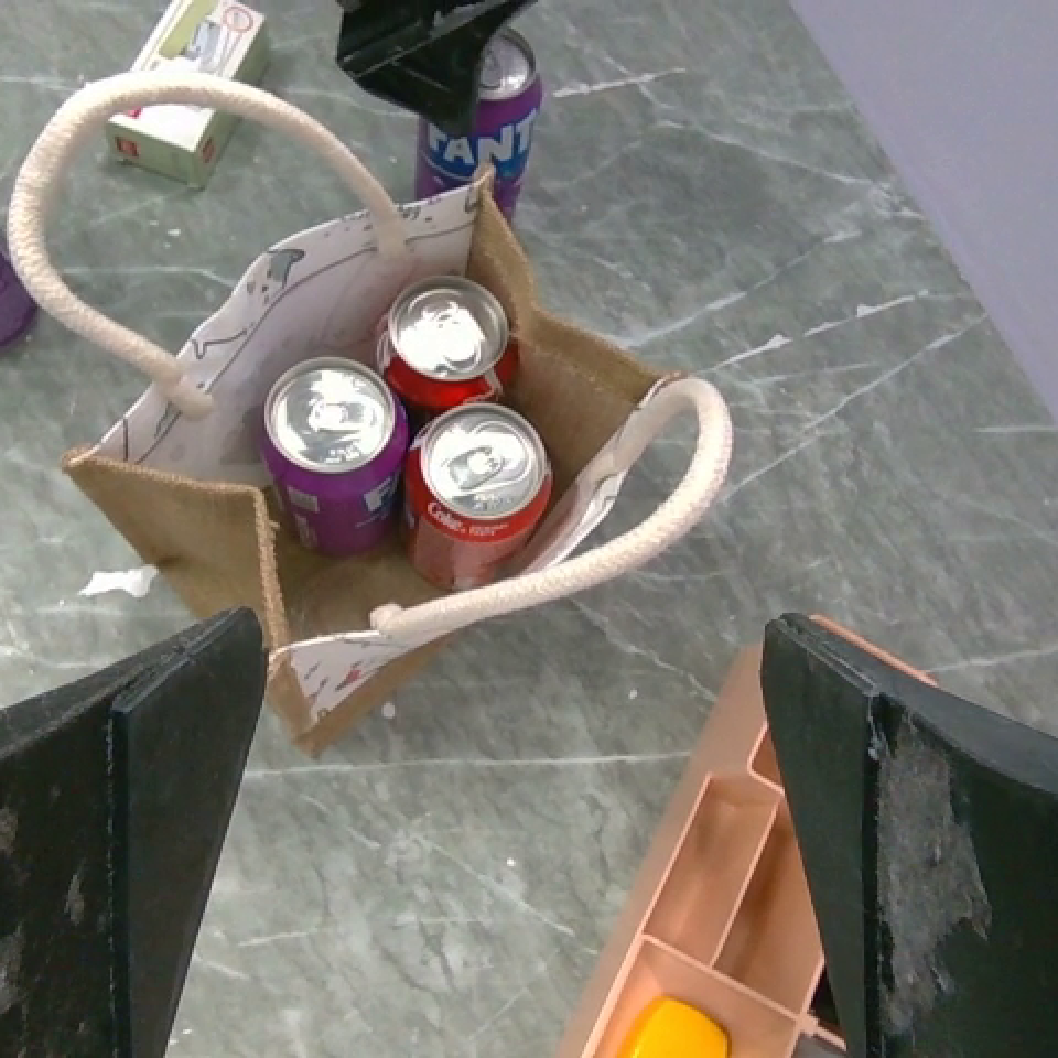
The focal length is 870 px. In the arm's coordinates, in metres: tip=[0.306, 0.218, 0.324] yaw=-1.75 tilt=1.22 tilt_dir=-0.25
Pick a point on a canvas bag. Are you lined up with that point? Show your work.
Canvas bag: at (212, 490)
Going straight down, the gripper lands at: (429, 755)
Gap right in the picture: about -0.090 m
Gap up in the picture: about 0.080 m
Picture right, in the arm's axes = (cos(yaw), sin(yaw)) = (cos(-1.75), sin(-1.75)) = (-0.178, -0.984)
Picture up, in the arm's axes = (-sin(yaw), cos(yaw)) = (0.984, -0.178)
Move = gap right * picture right + gap up * picture up = -0.090 * (-0.178, -0.984) + 0.080 * (0.984, -0.178) = (0.095, 0.074) m
Target = tip + move = (0.306, 0.218) + (0.095, 0.074) = (0.401, 0.292) m
Length of the move = sqrt(0.095^2 + 0.074^2) = 0.120 m
Lined up (within 0.02 m)? 0.120 >= 0.02, so no
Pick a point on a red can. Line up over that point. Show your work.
Red can: at (477, 463)
Going straight down, the gripper lands at: (429, 755)
Gap right in the picture: about 0.009 m
Gap up in the picture: about 0.112 m
Picture right, in the arm's axes = (cos(yaw), sin(yaw)) = (cos(-1.75), sin(-1.75)) = (-0.178, -0.984)
Picture up, in the arm's axes = (-sin(yaw), cos(yaw)) = (0.984, -0.178)
Move = gap right * picture right + gap up * picture up = 0.009 * (-0.178, -0.984) + 0.112 * (0.984, -0.178) = (0.109, -0.029) m
Target = tip + move = (0.306, 0.218) + (0.109, -0.029) = (0.415, 0.189) m
Length of the move = sqrt(0.109^2 + (-0.029)^2) = 0.113 m
Already lined up (within 0.02 m)? 0.113 >= 0.02, so no
